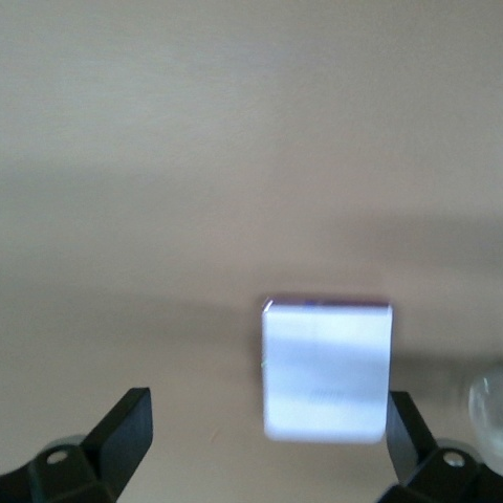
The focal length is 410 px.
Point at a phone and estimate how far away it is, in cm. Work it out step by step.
Pixel: (328, 369)
Edges: (261, 367), (388, 373)
Size in the image = sqrt((388 - 261)^2 + (373 - 367)^2) = 127 px
True size: about 7.6 cm
Depth = focal length * true size / size in the image = 410 * 7.6 / 127 = 24.5 cm
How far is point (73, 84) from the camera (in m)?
0.228
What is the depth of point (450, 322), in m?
0.241
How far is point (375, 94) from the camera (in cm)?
21.7
